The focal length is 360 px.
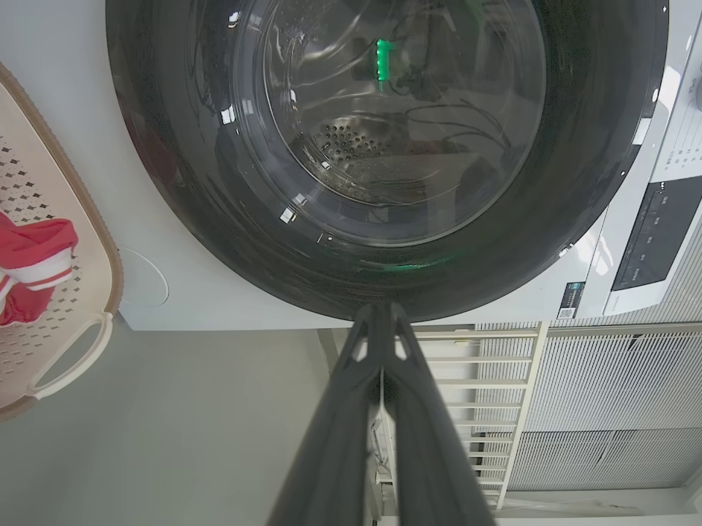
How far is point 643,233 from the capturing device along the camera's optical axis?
0.394 metres

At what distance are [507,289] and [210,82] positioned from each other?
1.176 feet

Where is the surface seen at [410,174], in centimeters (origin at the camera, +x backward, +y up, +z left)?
(-38.3, 9.5, -6.5)

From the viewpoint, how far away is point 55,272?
259 millimetres

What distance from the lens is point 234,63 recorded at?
1.109 ft

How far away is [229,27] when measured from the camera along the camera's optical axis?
12.39 inches

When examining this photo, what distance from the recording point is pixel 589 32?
0.255 m

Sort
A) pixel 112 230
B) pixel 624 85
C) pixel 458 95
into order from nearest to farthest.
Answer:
pixel 624 85, pixel 458 95, pixel 112 230

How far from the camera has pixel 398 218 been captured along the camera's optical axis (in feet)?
1.325

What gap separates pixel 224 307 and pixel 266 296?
0.066 m

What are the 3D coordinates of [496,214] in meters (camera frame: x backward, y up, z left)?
(-0.362, 0.050, -0.152)

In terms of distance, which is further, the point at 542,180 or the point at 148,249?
the point at 148,249

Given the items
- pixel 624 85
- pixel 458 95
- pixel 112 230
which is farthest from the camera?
pixel 112 230

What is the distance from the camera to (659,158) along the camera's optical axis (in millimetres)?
341

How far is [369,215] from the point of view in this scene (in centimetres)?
41.2

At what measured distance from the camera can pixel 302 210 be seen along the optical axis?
0.413 metres

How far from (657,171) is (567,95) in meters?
0.160

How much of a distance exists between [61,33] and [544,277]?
56.6cm

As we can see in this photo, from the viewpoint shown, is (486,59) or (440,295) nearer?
(486,59)

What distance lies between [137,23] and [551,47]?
0.338 metres

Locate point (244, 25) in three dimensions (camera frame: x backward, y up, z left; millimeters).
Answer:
(-324, 216, 96)

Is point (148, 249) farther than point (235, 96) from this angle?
Yes

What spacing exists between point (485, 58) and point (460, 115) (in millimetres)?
53
